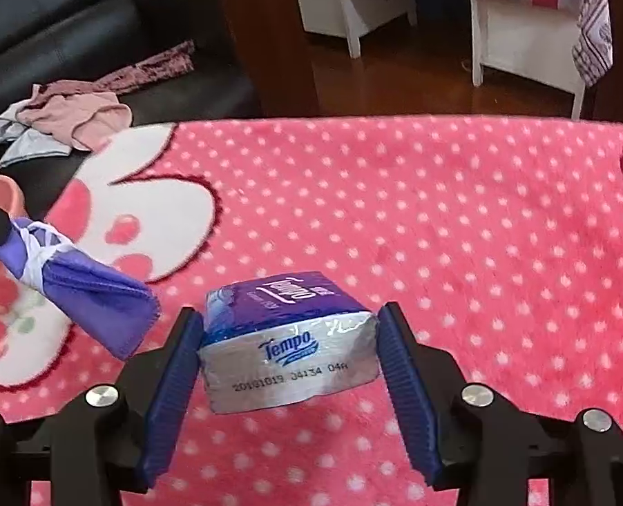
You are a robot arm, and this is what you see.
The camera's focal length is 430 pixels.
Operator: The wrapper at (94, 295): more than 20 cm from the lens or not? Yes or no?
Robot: no
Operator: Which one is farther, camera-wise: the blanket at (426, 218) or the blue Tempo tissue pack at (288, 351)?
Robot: blanket
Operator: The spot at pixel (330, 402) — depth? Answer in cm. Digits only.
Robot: 20.4
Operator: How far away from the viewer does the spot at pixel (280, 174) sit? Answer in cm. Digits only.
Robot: 32.1
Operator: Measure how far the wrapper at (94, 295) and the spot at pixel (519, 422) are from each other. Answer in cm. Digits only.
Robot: 16.8
